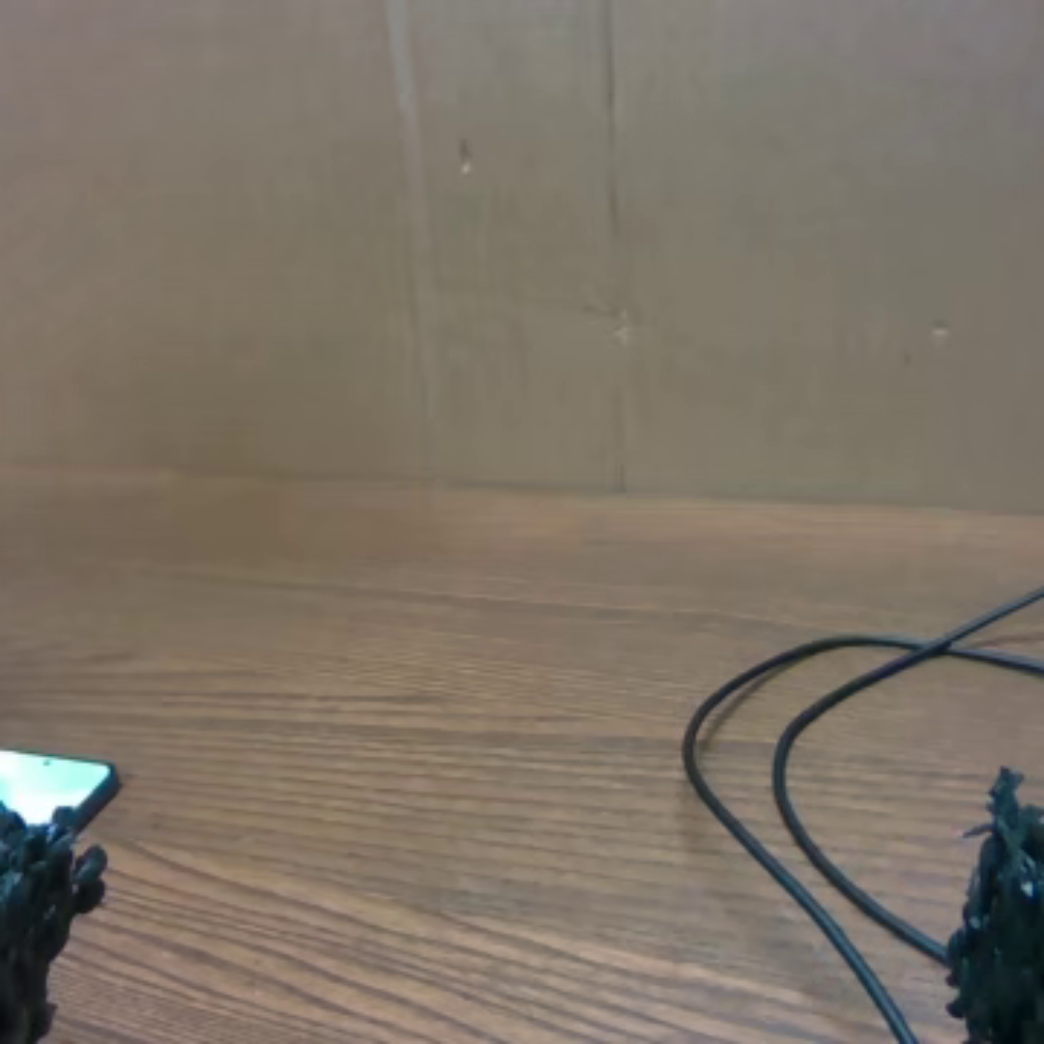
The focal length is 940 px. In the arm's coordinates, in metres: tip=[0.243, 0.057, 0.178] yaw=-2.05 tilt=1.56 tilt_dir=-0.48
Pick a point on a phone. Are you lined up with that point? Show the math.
Phone: pixel (42, 784)
Spot straight below the gripper: below the picture
Gap right in the picture: about -0.227 m
Gap up in the picture: about 0.247 m
Picture right, in the arm's axes = (cos(yaw), sin(yaw)) = (cos(-2.05), sin(-2.05)) = (-0.461, -0.887)
Picture up, in the arm's axes = (-sin(yaw), cos(yaw)) = (0.887, -0.461)
Move = gap right * picture right + gap up * picture up = -0.227 * (-0.461, -0.887) + 0.247 * (0.887, -0.461) = (0.324, 0.087) m
New position = tip + move = (0.243, 0.057) + (0.324, 0.087) = (0.567, 0.144) m
Length of the move = sqrt(0.324^2 + 0.087^2) = 0.335 m
Lined up (within 0.02 m)? 0.335 >= 0.02, so no
